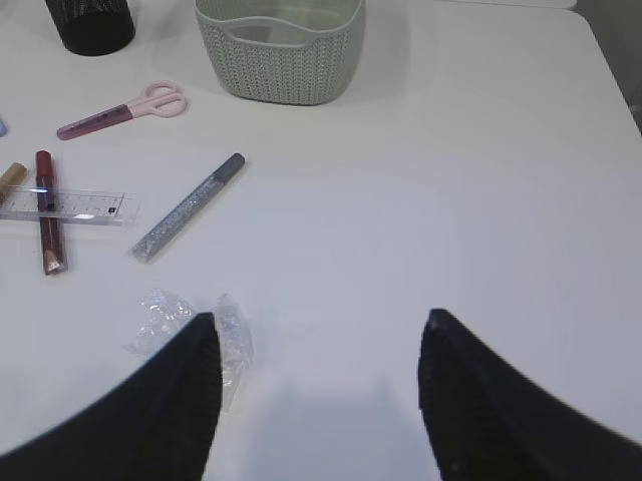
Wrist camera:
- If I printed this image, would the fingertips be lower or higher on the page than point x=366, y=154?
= lower
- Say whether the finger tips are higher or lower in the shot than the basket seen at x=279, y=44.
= lower
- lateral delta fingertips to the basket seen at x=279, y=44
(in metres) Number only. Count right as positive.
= -0.027
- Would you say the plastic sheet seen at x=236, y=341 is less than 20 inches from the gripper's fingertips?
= yes
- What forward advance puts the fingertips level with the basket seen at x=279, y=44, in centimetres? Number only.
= 36.1
